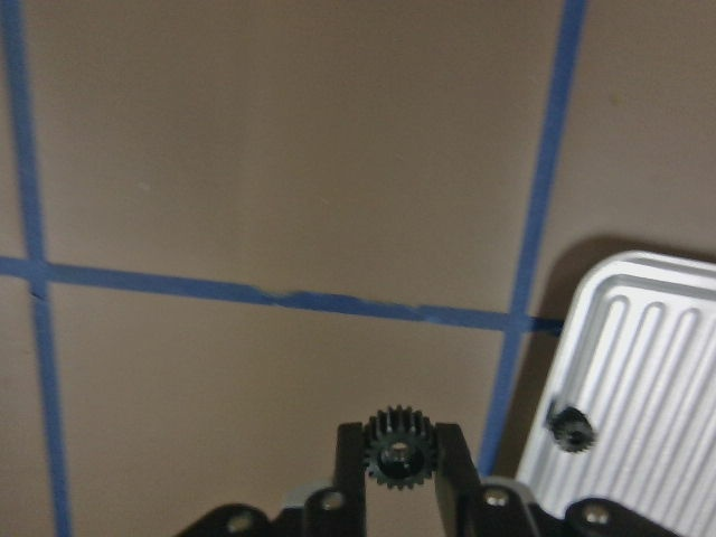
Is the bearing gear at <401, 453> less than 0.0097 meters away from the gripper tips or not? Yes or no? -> no
